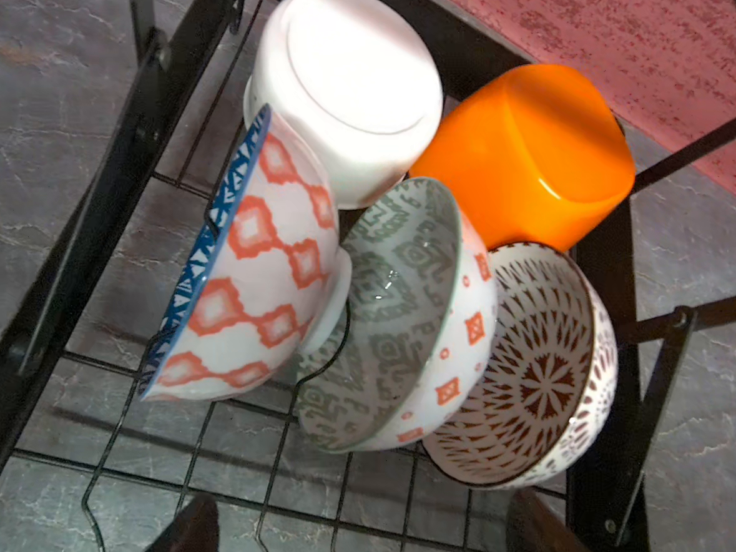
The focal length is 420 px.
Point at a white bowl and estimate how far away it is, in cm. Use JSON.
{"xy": [344, 88], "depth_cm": 20.8}
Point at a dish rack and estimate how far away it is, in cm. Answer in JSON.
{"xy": [25, 335], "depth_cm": 13.9}
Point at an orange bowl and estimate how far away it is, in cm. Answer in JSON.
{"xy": [525, 160], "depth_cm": 20.5}
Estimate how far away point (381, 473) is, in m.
0.236
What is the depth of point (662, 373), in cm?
21.4
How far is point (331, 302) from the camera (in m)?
0.163
